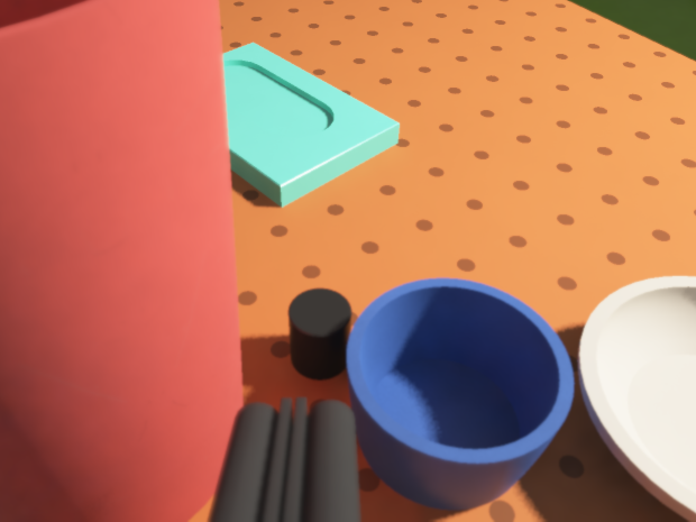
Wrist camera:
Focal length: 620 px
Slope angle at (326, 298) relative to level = 0 deg
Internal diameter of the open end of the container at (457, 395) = 5.3 centimeters
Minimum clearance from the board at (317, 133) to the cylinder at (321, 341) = 6.9 centimeters
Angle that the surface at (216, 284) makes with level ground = 87 deg
